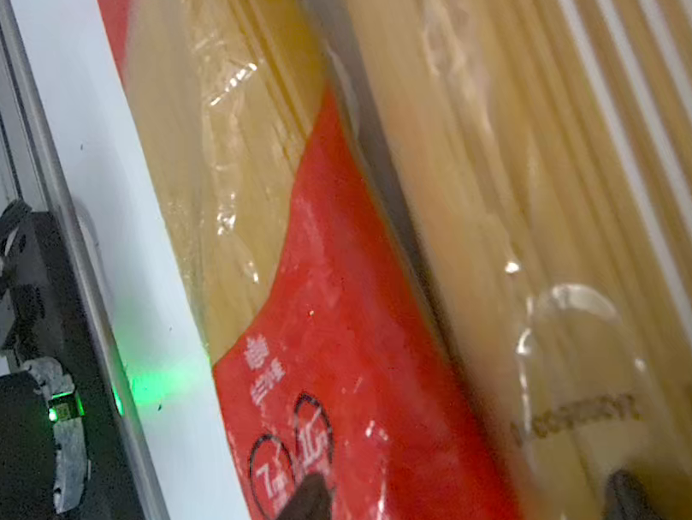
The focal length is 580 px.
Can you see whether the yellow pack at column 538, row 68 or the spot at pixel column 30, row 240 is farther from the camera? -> The spot at pixel column 30, row 240
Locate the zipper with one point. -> I can't spot any zipper.
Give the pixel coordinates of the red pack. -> column 271, row 164
